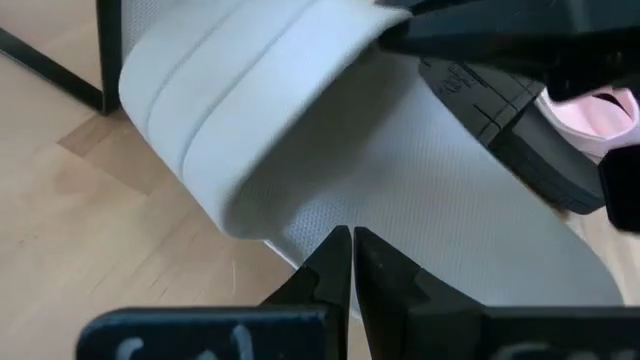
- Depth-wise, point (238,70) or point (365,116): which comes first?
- Point (238,70)
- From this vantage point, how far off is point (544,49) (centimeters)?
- 10.6 centimetres
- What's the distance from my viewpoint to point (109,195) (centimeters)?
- 13.7 centimetres
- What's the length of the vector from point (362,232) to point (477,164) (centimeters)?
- 8.1 centimetres
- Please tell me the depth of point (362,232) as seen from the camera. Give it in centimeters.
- 10.0 centimetres
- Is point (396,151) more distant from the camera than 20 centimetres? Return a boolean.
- False
